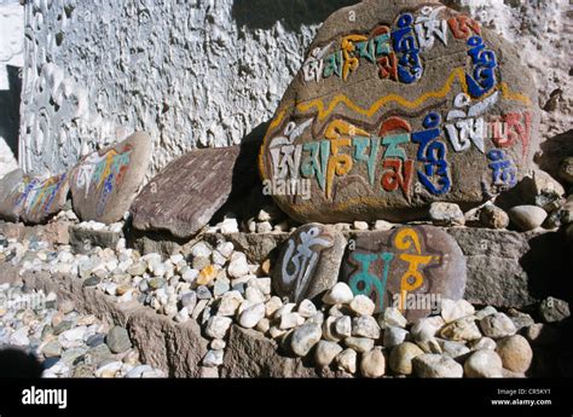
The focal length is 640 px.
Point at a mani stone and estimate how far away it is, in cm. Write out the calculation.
Pixel: (194, 190)
Edges: (133, 225), (254, 154)
Size in the image = sqrt((254 - 133)^2 + (225 - 154)^2) = 140 px
Physical size ≈ 38.0 cm
Distance from the camera = focal length * physical size / size in the image = 640 * 38.0 / 140 = 173.7 cm
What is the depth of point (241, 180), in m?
1.685
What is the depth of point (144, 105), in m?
2.217
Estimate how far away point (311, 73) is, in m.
1.517
